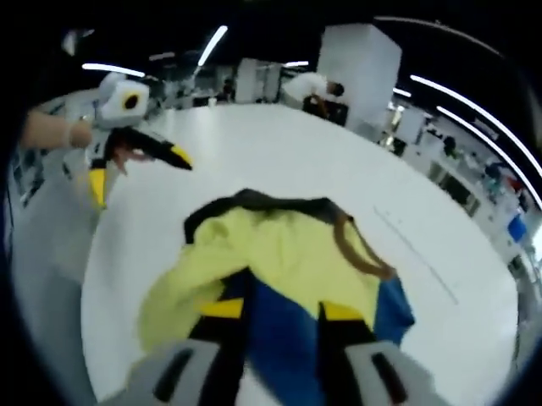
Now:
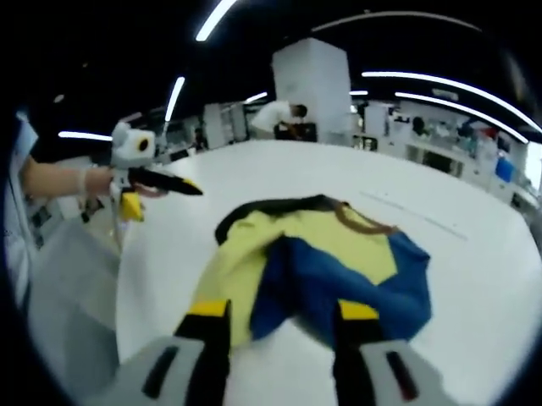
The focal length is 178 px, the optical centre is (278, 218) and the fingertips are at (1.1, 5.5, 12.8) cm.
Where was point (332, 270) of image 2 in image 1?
[296, 322]
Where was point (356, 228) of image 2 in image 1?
[350, 258]
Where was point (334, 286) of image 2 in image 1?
[294, 344]
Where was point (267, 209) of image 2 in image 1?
[255, 206]
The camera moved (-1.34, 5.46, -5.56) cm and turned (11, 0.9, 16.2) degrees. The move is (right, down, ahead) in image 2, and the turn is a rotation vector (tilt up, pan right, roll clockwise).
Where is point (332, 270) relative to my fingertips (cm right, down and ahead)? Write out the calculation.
In image 1: (296, 322)
Lens distortion: too large to triangulate
Estimated depth ≈ 16.0 cm
Right of the camera ≈ 5.1 cm
Down from the camera ≈ 5.0 cm
From the fingertips = (right, down, depth) - fingertips = (5.1, 5.0, 16.0) - (1.1, 5.5, 12.8) = (4.0, -0.5, 3.2) cm
Between the fingers? no
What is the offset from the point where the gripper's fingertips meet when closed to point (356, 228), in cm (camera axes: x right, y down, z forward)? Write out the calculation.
In image 1: (350, 258)
Lens distortion: small
Corrected for the turn = (350, 258) rotated by (-11, -0.9, -16.2) degrees = (364, 272)
Disparity in y = 272 - 228 = 44 px
Pixels from centre = 272 - 218 = 54 px
Depth = (focal length × move down - pixels from centre × move ahead) / disparity = (178 × 5.46 - 54 × (-5.56)) / 44 = (971.88 - (-300.24)) / 44 = 1272.12 / 44 = 28.9 cm
Right of the camera ≈ 13.5 cm
Down from the camera ≈ 1.8 cm
From the fingertips = (right, down, depth) - fingertips = (13.5, 1.8, 28.9) - (1.1, 5.5, 12.8) = (12.4, -3.7, 16.1) cm
Between the fingers? no
